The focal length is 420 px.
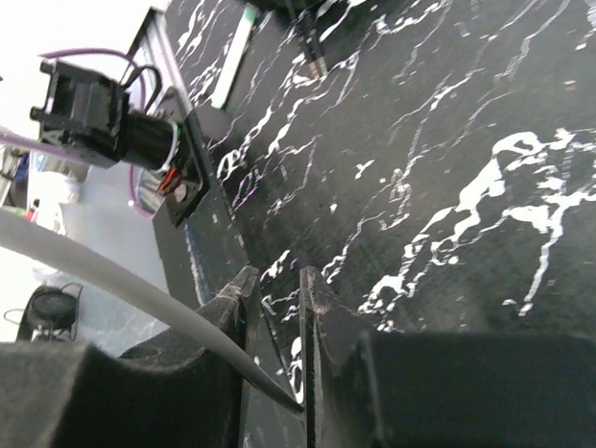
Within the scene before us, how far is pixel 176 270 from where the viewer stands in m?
0.445

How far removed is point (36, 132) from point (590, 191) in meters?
0.442

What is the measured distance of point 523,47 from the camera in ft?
0.718

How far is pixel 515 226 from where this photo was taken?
20.4 cm

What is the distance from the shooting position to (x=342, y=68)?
1.048ft

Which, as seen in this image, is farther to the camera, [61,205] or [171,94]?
[61,205]

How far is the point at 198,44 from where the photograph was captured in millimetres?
524

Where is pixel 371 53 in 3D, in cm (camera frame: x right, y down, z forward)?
(5.3, -12.3, 30.0)

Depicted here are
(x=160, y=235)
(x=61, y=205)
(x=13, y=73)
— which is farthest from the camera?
(x=61, y=205)

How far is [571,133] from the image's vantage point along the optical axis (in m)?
0.194

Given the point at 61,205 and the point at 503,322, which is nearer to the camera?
the point at 503,322

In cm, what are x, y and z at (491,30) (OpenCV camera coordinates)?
(11.0, -11.0, 23.4)

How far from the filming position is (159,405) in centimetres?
5.0

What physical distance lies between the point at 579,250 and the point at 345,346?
0.158 meters

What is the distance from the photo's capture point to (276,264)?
0.330 m

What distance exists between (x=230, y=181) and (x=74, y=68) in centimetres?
18.5

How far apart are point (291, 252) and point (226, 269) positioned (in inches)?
3.54

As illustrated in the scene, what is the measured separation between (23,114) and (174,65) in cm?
23.5

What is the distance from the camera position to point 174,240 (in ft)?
1.522

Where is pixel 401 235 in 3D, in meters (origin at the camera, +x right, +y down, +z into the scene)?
(0.063, 0.007, 0.252)

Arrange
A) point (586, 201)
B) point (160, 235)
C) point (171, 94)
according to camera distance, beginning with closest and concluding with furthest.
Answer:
point (586, 201), point (160, 235), point (171, 94)

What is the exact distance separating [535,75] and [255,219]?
229mm
